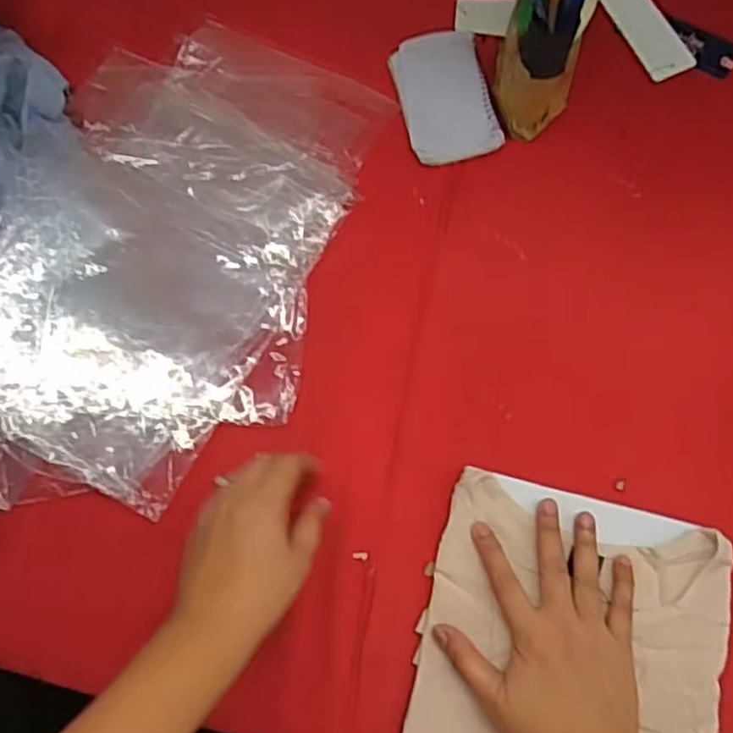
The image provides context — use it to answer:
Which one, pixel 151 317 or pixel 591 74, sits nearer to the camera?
pixel 151 317

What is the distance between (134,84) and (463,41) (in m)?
0.336

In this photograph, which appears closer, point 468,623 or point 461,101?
point 468,623

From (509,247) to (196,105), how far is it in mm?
343

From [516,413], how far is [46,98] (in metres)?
0.536

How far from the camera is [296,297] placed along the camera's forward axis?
61.2 centimetres

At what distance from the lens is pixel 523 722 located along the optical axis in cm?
45.9

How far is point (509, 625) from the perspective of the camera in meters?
0.497

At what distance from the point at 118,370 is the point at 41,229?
0.503 feet

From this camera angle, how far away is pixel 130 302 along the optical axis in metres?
0.610

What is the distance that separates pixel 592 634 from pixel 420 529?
148 millimetres

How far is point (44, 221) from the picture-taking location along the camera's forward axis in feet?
2.028

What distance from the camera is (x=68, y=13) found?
0.733 m

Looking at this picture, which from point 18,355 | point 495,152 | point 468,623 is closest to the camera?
point 468,623

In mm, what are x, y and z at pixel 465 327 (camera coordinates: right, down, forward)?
(89, -34, 607)

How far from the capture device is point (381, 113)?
671 mm

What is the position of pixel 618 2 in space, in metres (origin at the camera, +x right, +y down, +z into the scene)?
(0.252, -0.363, 0.682)

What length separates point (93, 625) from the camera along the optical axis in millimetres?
557

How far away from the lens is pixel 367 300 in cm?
61.3

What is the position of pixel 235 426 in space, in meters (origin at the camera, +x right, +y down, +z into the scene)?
(-0.111, 0.051, 0.575)

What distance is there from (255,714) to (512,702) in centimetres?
18.6

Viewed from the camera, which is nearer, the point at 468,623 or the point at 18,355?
the point at 468,623

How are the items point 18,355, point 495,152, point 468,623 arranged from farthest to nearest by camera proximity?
1. point 495,152
2. point 18,355
3. point 468,623
